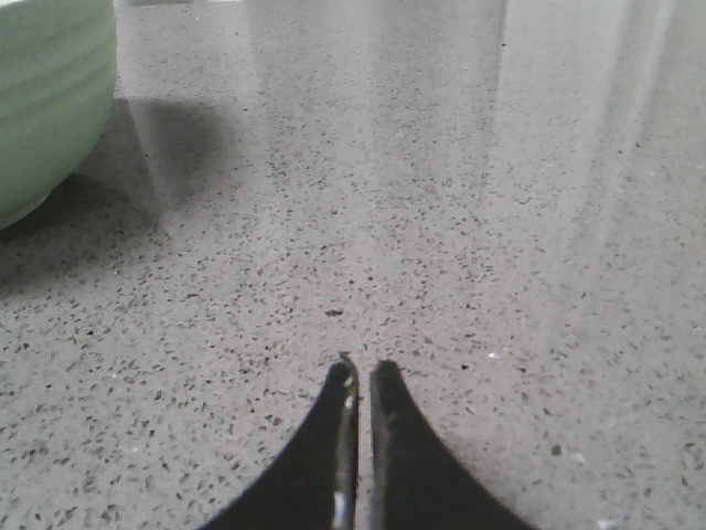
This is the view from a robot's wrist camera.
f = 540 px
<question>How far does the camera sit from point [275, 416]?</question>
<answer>About 15.7 cm from the camera.</answer>
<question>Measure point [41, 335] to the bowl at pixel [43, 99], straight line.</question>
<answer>I'd say 8.3 cm.</answer>
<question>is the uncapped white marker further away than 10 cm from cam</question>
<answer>I can't find the uncapped white marker in this picture.</answer>
